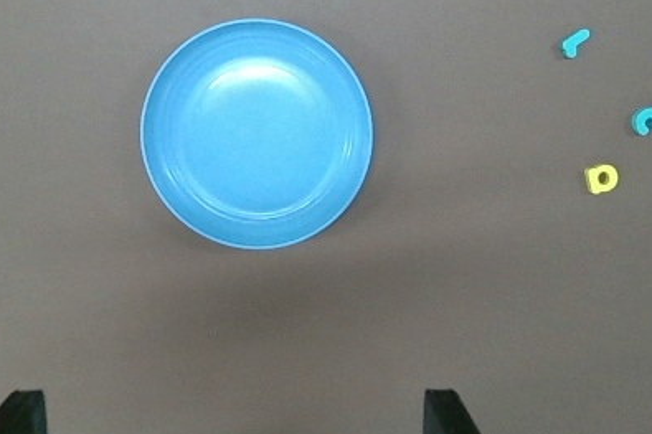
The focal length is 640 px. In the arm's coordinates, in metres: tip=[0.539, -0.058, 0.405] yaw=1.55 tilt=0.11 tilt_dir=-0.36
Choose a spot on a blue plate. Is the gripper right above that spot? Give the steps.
Blue plate: pixel (258, 134)
Spot straight below the gripper: (281, 147)
Error right in the image ~ -0.020 m
Error up in the image ~ 0.012 m
Image right, in the arm's axes = (cos(yaw), sin(yaw)) = (cos(1.55), sin(1.55)) = (0.021, 1.000)
Image up, in the arm's axes = (-sin(yaw), cos(yaw)) = (-1.000, 0.021)
Move = error right * image right + error up * image up = -0.020 * (0.021, 1.000) + 0.012 * (-1.000, 0.021) = (-0.012, -0.020) m
Goal = tip + move = (0.539, -0.058) + (-0.012, -0.020) = (0.527, -0.078) m
Length of the move = sqrt((-0.012)**2 + (-0.020)**2) = 0.023 m
Lined up (within 0.02 m)? 0.023 >= 0.02, so no
